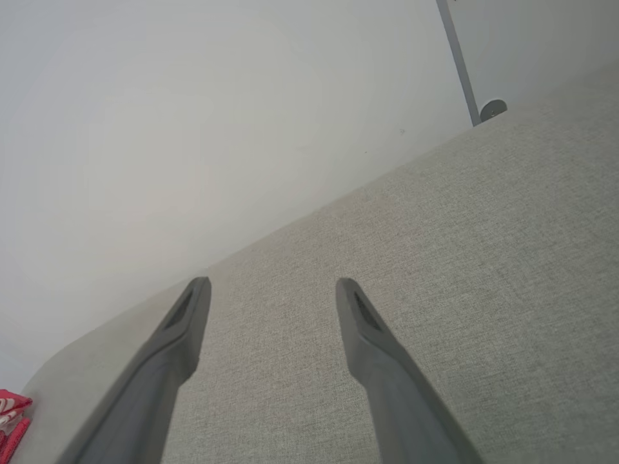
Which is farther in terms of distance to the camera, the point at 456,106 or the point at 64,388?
the point at 456,106

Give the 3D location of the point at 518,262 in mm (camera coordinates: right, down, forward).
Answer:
(130, 19, 216)

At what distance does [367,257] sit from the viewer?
0.926 feet

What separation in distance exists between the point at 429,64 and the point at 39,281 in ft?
2.944

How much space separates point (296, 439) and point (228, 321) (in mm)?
141

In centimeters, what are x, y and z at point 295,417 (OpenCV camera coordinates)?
(-0.9, 12.0, 20.6)

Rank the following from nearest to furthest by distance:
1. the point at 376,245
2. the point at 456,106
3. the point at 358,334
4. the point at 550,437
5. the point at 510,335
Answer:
the point at 358,334, the point at 550,437, the point at 510,335, the point at 376,245, the point at 456,106

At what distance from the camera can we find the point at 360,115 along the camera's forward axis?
0.526 metres

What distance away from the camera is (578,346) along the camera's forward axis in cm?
16.9

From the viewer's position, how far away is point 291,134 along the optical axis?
20.94 inches

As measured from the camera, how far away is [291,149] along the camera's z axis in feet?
1.794

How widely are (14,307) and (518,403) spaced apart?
0.999 m

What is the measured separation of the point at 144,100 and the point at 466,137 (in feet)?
1.502

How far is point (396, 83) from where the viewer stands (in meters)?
0.505

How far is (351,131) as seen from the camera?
0.539m

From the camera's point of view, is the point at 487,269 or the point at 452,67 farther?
the point at 452,67

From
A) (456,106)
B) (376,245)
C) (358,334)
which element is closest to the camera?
(358,334)

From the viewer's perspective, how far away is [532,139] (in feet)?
0.984

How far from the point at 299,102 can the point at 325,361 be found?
1.339 ft

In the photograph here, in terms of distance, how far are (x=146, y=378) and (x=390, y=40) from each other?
0.531 meters

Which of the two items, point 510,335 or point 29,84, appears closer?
point 510,335

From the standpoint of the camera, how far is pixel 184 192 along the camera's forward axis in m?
0.572

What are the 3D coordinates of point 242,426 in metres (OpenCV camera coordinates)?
(-0.047, 0.137, 0.219)
